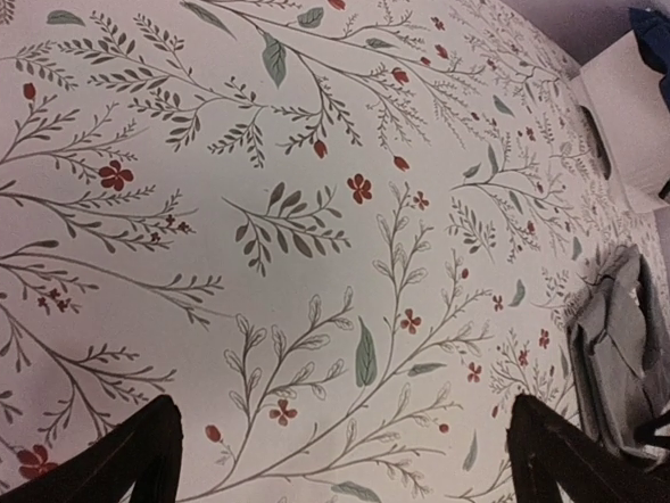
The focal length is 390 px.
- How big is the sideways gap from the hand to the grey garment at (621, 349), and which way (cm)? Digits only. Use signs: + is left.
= -29.4
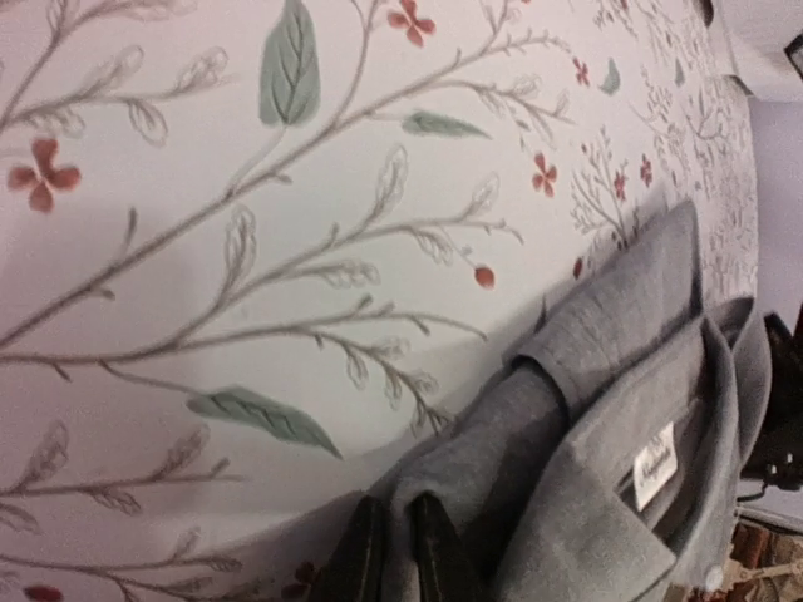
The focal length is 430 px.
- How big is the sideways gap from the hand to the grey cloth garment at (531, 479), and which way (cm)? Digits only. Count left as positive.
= -4.1
